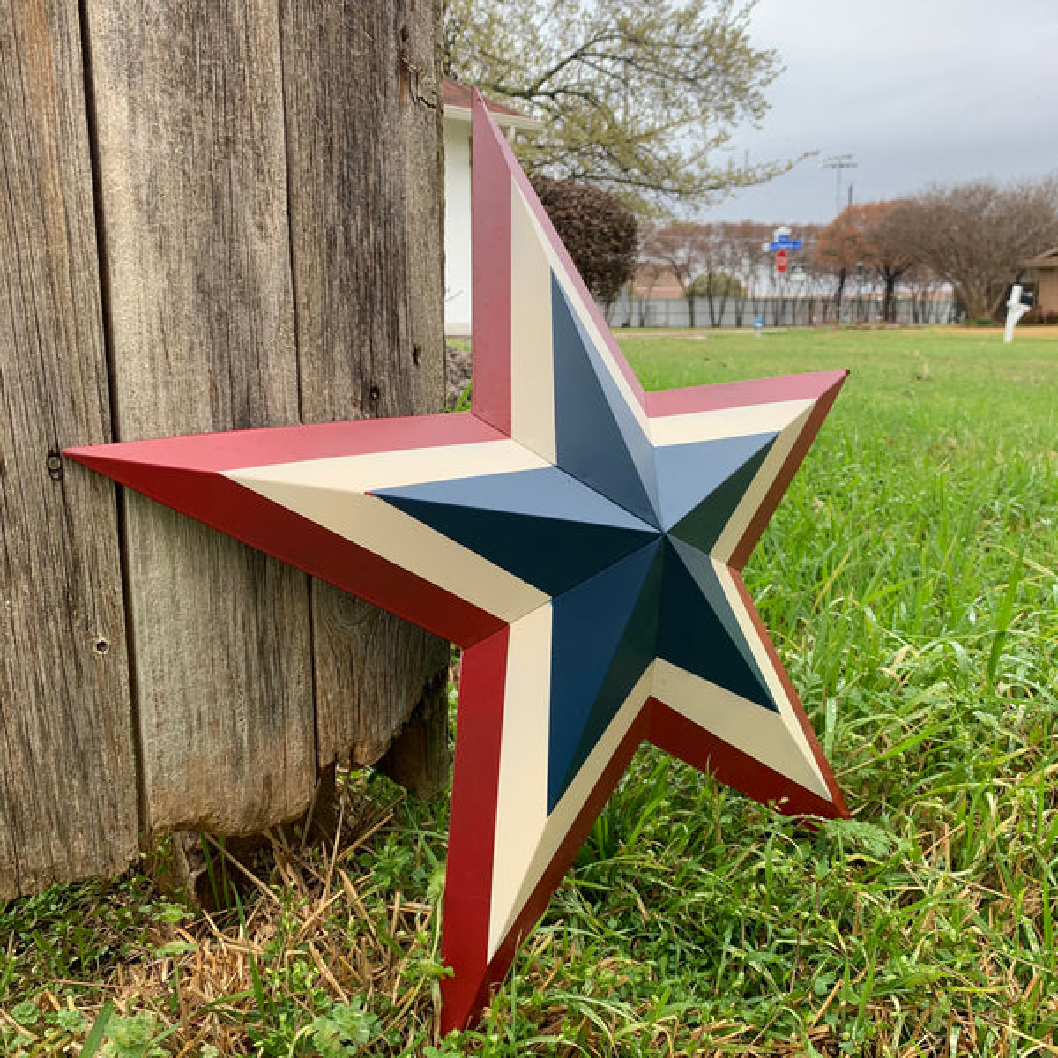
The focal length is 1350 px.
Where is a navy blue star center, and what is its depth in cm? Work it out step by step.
Pixel: (607, 547)
Endpoints: (554, 288), (633, 685)
Apparent span = √((633 − 554)² + (685 − 288)²) = 405 px
Physical span ≈ 26.5 cm
Distance = focal length × physical span ÷ apparent span = 1350 × 26.5 ÷ 405 = 88.3 cm
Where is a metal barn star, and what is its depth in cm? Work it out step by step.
Pixel: (540, 568)
Endpoints: (476, 110), (625, 766)
Apparent span = √((625 − 476)² + (766 − 110)²) = 673 px
Physical span ≈ 44.0 cm
Distance = focal length × physical span ÷ apparent span = 1350 × 44.0 ÷ 673 = 88.3 cm
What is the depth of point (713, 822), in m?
0.914
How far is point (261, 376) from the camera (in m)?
0.878
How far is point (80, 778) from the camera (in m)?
0.874
